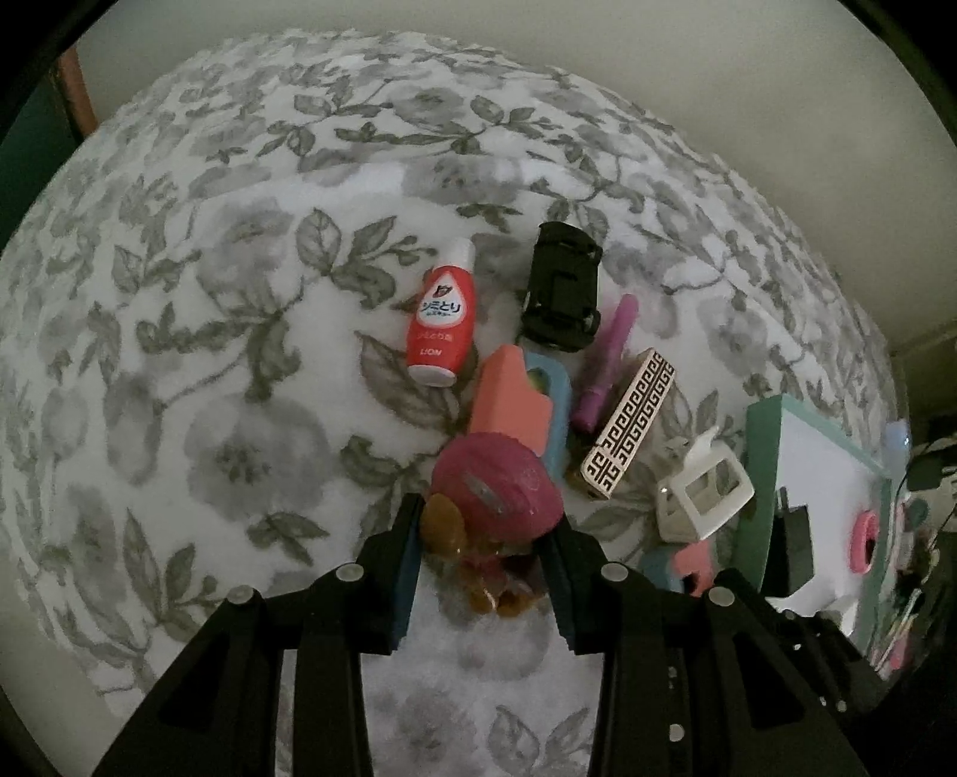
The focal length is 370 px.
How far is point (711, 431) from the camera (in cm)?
14.9
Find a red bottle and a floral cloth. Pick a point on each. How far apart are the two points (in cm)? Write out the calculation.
Red bottle: pixel (440, 330), depth ~ 14.6 cm
Floral cloth: pixel (214, 416), depth ~ 13.7 cm
Gap across the image ~ 11.0 cm
Depth gap = 14.6 - 13.7 = 0.9 cm
Total distance = sqrt(gap across the image**2 + depth gap**2) = sqrt(11.0**2 + 0.9**2) = 11.0 cm
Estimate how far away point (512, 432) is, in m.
0.140
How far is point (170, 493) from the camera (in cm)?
12.3
